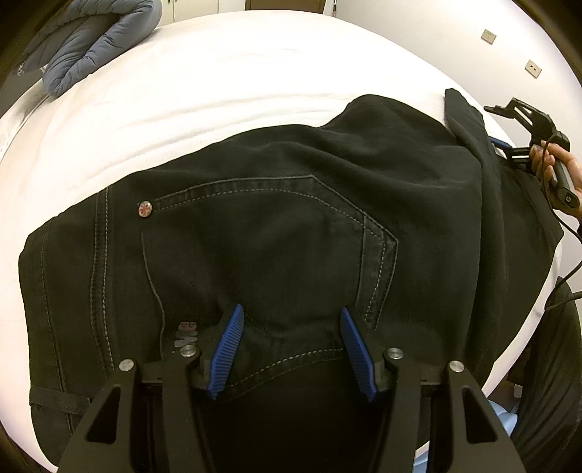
Input: Give me the depth of pixel (x=402, y=341).
a) 4.4 inches b) 8.6 inches c) 2.2 inches
Output: a
Input: Determine the distance from pixel (x=324, y=209) to pixel (x=402, y=341).
a) 5.2 inches b) 7.6 inches c) 3.6 inches
Output: c
Input: How far into the scene is pixel (x=178, y=158), counting from the camera?
a) 7.9 inches b) 5.2 inches c) 3.3 inches
Output: b
Input: Find the real distance, not the image one, between pixel (x=200, y=235) and pixel (x=134, y=221).
a) 4.0 inches b) 0.4 inches c) 0.9 inches d) 1.9 inches
Output: d
